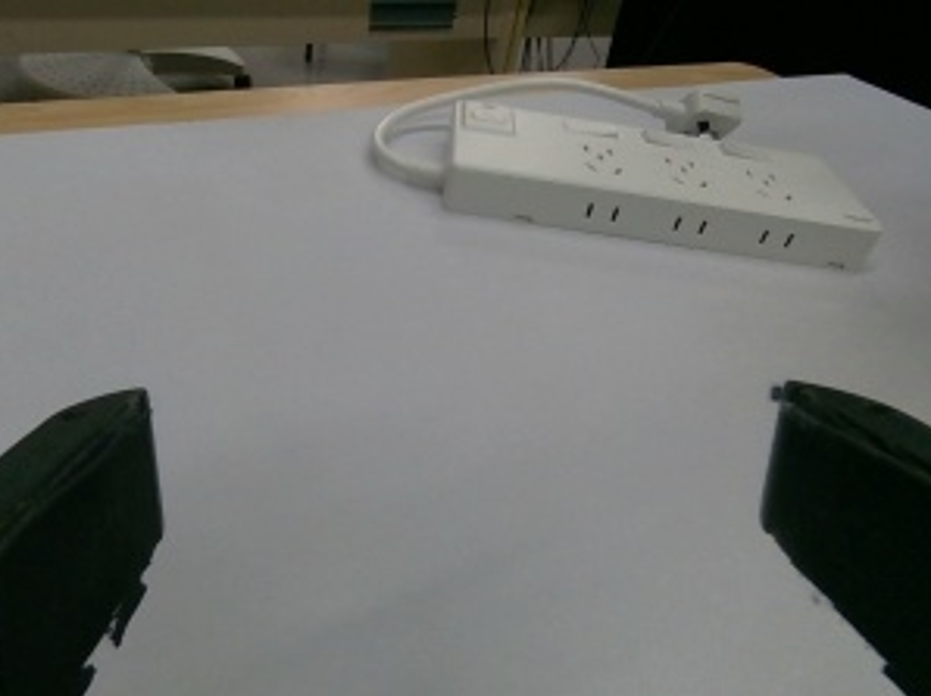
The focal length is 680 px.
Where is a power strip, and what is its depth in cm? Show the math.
Pixel: (654, 185)
Edge pixels: (450, 153), (876, 219)
Size in pixels = sqrt((876 - 450)^2 + (219 - 153)^2) = 431 px
Actual size: about 21.3 cm
Depth = focal length * actual size / size in pixels = 680 * 21.3 / 431 = 33.6 cm
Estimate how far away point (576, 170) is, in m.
0.335
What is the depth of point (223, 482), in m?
0.199
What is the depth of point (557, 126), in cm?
37.3
